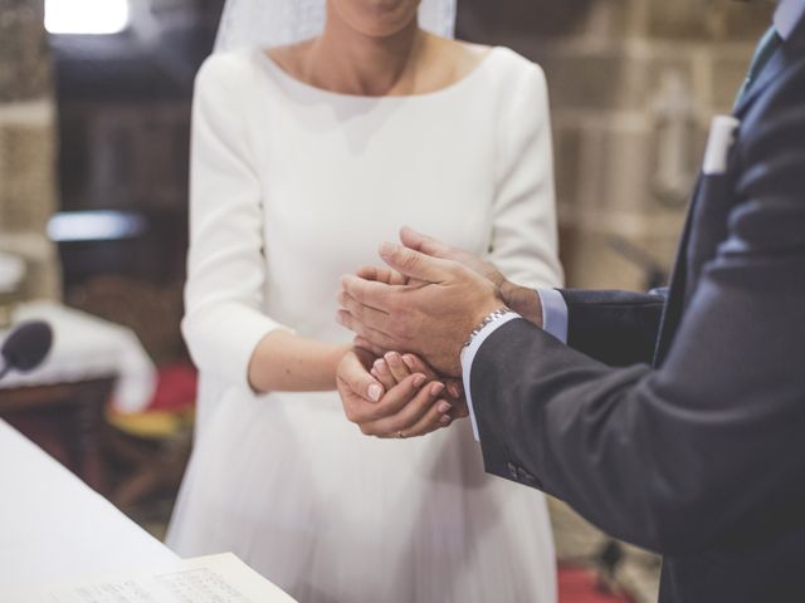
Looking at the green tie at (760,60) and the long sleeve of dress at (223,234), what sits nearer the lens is the green tie.
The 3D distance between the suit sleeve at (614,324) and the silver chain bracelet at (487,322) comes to 25 centimetres.
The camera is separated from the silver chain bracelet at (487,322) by 159 centimetres.
